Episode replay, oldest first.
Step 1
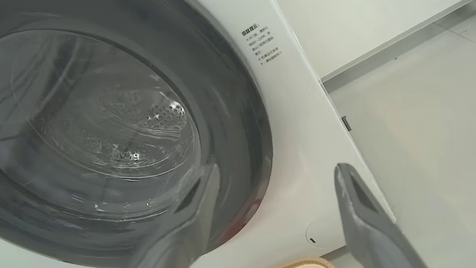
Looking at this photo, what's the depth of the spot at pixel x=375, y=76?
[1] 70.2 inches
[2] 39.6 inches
[2]
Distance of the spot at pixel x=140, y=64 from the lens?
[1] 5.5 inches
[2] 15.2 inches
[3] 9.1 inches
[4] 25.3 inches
[2]
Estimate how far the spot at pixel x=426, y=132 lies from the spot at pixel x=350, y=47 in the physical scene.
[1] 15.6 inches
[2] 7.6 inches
[1]
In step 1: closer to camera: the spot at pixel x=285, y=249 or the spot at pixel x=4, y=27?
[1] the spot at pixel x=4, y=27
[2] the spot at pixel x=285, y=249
[1]
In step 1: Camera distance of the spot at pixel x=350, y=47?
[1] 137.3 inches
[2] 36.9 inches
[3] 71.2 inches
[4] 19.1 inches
[2]
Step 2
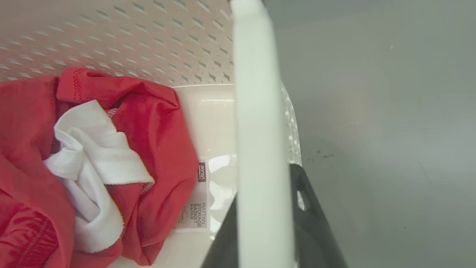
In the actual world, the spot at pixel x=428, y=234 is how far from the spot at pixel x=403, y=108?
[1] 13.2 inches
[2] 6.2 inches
[2]
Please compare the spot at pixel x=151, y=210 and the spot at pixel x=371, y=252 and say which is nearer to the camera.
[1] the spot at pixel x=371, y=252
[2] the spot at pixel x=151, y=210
[2]
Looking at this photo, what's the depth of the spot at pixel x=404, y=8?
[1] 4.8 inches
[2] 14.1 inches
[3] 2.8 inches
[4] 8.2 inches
[2]
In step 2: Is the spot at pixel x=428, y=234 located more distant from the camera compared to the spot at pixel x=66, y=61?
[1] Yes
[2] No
[1]
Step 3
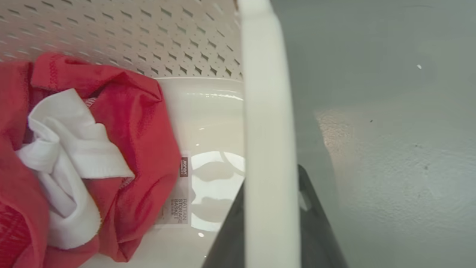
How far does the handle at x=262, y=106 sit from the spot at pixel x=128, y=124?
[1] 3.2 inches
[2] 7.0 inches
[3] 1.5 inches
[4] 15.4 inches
[2]
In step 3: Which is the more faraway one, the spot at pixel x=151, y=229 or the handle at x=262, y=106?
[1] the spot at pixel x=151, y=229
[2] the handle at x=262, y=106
[1]
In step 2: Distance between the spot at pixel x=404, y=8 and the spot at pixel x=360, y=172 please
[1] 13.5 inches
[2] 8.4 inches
[2]
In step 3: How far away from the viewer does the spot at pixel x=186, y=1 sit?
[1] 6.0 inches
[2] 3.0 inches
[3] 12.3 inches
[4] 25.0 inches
[1]
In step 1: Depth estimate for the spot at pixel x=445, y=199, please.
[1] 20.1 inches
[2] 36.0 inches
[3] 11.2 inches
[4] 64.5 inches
[1]
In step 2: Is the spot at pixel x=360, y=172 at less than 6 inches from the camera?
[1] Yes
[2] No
[2]
